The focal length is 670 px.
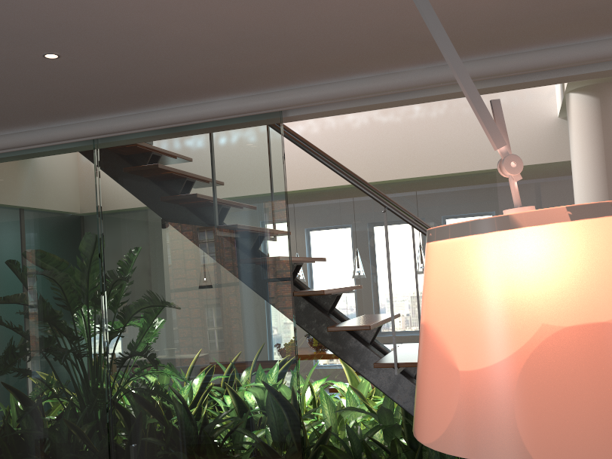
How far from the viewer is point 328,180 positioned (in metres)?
5.17

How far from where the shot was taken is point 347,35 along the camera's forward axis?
2179 mm

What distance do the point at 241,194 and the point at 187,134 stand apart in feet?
1.23

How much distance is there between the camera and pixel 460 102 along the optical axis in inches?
193

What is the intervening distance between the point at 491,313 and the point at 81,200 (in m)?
2.73

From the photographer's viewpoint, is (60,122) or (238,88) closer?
(238,88)

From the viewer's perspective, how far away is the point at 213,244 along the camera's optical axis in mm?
2890

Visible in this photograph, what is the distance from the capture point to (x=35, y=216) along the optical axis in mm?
3179

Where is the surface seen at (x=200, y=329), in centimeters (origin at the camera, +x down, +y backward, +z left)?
(44, -289, 46)

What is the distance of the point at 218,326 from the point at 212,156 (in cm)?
74

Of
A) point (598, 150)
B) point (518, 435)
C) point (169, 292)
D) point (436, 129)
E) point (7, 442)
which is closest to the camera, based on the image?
point (518, 435)

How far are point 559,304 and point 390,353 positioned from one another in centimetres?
262

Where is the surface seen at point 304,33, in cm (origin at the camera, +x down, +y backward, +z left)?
(-62, -213, 0)

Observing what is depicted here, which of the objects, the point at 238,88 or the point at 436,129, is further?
the point at 436,129

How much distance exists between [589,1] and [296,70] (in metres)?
1.01

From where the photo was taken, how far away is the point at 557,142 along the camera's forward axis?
4687 millimetres

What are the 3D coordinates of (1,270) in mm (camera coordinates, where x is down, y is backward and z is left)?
(201, -3224, 1475)

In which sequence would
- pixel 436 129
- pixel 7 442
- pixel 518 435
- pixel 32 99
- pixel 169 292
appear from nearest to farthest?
pixel 518 435 < pixel 32 99 < pixel 169 292 < pixel 7 442 < pixel 436 129

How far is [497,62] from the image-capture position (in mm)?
2468

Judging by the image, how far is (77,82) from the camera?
2465 mm

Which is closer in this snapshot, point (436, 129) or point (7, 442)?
point (7, 442)

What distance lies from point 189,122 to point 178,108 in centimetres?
8

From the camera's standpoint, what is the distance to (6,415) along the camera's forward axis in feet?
10.4
